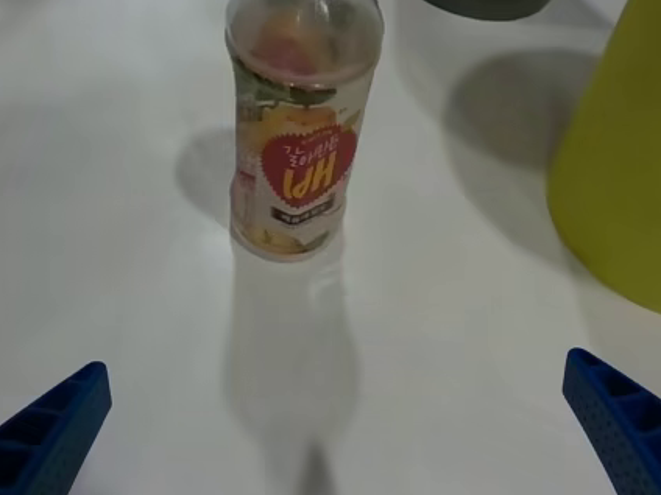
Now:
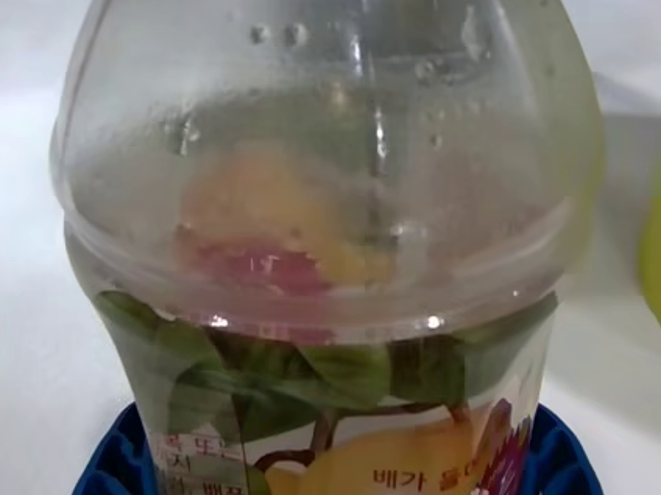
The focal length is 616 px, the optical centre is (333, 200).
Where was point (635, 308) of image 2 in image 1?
[537, 179]
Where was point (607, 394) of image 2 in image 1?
[493, 213]
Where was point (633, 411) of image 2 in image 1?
[503, 225]
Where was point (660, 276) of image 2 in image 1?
[557, 163]
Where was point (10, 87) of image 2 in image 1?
out of view
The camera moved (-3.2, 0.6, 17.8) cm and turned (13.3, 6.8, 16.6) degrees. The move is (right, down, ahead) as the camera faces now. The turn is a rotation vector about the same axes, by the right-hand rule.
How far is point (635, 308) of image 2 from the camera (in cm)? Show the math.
Same point in image 1: (537, 179)
Lens distortion: small
With the camera's turn undone = (537, 179) rotated by (-13.3, -6.8, -16.6) degrees = (467, 274)
Shift in x = 467 - 635 = -168 px
Pixels from centre = 467 - 333 = 134 px
Depth = (focal length * move right - pixels from centre * move ahead) / shift = (616 * (-3.2) - 134 * 17.8) / (-168) = (-1971.2 - 2385.2) / (-168) = -4356.4 / (-168) = 25.9 cm
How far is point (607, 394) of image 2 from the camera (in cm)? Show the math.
Same point in image 1: (493, 213)
Lens distortion: small
With the camera's turn undone = (493, 213) rotated by (-13.3, -6.8, -16.6) degrees = (438, 319)
Shift in x = 438 - 607 = -169 px
Pixels from centre = 438 - 333 = 105 px
Depth = (focal length * move right - pixels from centre * move ahead) / shift = (616 * (-3.2) - 105 * 17.8) / (-169) = (-1971.2 - 1869) / (-169) = -3840.2 / (-169) = 22.7 cm
